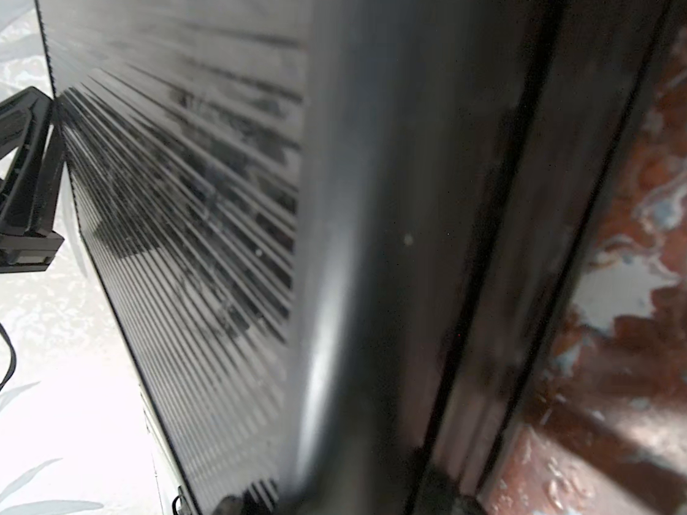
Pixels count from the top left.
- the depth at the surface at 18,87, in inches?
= 19.8
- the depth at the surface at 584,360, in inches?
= 3.6
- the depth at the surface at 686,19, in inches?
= 2.7
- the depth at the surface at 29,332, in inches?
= 21.9
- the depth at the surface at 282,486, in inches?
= 2.8
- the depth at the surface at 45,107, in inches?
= 9.9
